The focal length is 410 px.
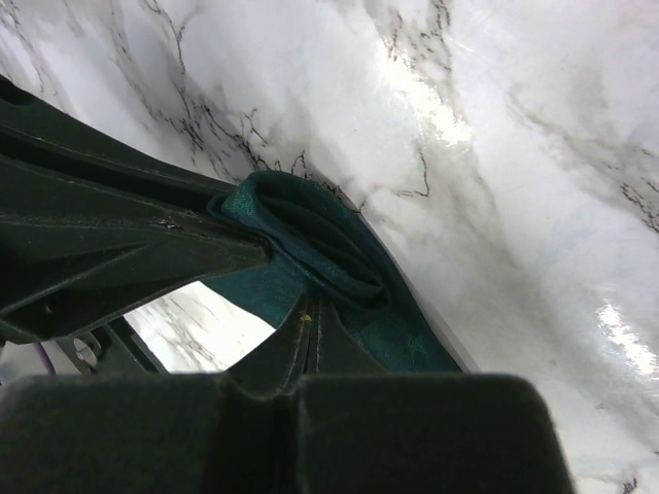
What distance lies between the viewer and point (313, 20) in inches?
4.78

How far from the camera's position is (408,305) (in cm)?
14.7

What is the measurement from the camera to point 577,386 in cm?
12.9

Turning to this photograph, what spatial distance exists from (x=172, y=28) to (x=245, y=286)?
10.3 cm

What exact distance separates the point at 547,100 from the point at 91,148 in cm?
12.1

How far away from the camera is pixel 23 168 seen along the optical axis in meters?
0.10

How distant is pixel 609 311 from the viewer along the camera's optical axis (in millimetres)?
114

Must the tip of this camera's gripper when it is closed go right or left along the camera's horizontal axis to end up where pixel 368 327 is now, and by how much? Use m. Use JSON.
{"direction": "right", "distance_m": 0.020}

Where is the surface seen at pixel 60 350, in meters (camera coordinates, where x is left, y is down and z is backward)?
(0.274, 0.102, -0.402)

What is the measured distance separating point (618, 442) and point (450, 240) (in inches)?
3.38

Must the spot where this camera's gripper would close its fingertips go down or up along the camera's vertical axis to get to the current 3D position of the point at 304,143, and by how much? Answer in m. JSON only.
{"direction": "up", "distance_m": 0.057}

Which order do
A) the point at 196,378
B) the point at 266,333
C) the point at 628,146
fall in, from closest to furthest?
the point at 196,378
the point at 628,146
the point at 266,333

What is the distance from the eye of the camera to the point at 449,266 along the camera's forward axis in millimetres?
134

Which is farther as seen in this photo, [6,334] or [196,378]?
[6,334]

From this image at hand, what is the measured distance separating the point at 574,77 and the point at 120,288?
0.474 ft

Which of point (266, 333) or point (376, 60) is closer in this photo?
point (376, 60)

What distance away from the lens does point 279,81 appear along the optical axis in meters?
0.14

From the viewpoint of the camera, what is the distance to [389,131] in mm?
124

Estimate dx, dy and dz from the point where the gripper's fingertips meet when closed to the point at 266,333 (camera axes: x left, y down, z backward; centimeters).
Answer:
(2.8, 2.4, -5.8)

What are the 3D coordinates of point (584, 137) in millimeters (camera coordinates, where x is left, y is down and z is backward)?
(-62, -28, -99)

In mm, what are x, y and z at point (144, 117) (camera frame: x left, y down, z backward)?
(85, -60, -182)

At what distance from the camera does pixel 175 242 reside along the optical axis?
0.12 meters

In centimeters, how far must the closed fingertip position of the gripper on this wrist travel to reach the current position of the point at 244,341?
8.9

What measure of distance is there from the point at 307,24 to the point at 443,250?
0.272ft

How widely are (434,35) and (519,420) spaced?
10.3 cm

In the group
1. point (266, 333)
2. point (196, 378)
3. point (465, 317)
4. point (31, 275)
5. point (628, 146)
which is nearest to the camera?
point (196, 378)

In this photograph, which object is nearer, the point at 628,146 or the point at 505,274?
the point at 628,146
